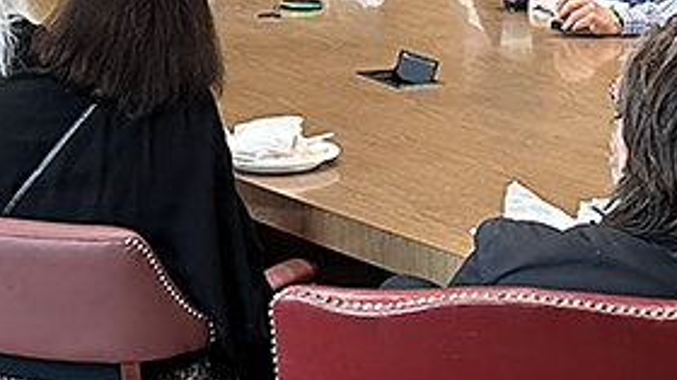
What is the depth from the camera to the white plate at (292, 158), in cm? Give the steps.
Edge pixels: (232, 164), (340, 151)
Actual size parallel to the image plane ≈ 18.7 cm
Size in the image = √((340 − 232)² + (164 − 151)²) = 109 px
Focal length ≈ 1970 px
Distance from the camera = focal length × actual size / size in the image = 1970 × 18.7 / 109 = 338.0 cm
